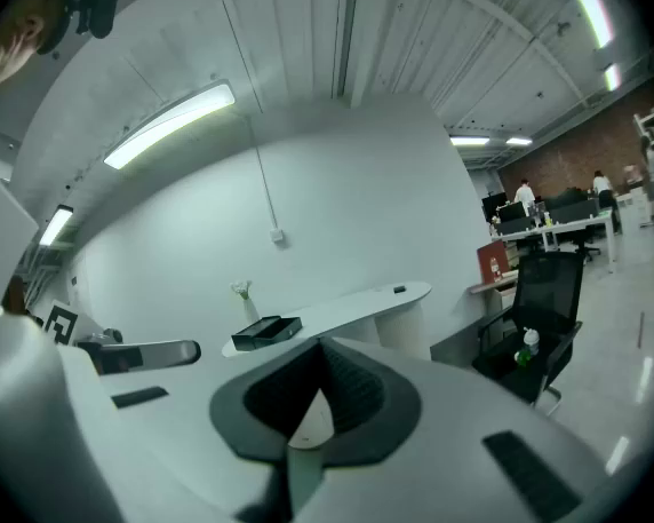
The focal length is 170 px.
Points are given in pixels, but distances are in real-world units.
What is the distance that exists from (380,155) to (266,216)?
1.082m

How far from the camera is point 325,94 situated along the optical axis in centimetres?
124.2

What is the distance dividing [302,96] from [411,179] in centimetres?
126.7

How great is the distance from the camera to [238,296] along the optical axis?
48.87 inches

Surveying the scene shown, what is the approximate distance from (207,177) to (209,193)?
168mm

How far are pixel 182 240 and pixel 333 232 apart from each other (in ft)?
4.276

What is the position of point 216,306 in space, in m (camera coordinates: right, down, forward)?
(-0.888, 0.371, 1.231)

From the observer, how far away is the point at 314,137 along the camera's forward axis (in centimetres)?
126.8

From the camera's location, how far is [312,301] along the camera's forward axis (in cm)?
127.1

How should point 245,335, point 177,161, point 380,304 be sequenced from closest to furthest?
point 245,335 < point 380,304 < point 177,161

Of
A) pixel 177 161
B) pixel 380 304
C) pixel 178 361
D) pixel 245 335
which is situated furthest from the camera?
pixel 177 161

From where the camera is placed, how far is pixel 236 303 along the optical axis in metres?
1.240

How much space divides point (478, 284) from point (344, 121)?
1.929m

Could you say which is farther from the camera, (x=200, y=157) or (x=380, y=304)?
(x=200, y=157)

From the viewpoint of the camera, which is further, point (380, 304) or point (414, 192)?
point (414, 192)

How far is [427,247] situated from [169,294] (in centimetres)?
226.9

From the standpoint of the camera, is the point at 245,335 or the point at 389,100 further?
the point at 389,100

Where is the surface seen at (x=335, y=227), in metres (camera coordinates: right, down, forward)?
(0.065, -0.259, 1.277)

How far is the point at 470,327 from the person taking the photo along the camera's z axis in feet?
4.346

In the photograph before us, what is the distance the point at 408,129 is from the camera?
4.274 ft

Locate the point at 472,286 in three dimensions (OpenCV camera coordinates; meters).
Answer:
(1.340, 0.246, 1.324)

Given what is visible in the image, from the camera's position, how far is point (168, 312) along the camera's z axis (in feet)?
3.945

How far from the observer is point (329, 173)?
1.274 m
